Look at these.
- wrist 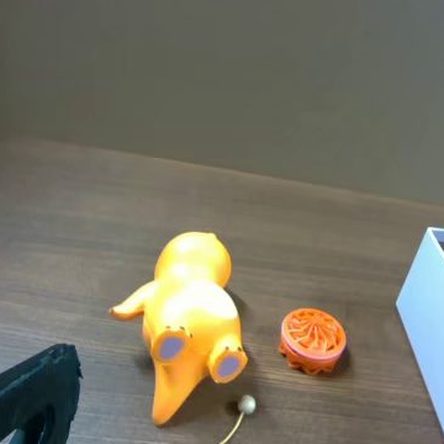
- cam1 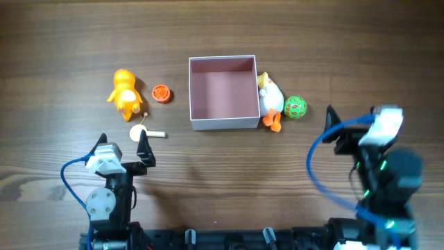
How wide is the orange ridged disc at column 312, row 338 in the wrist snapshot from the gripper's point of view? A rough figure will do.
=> 51 millimeters
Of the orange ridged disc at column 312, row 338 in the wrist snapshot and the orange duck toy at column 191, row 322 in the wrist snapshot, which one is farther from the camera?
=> The orange ridged disc
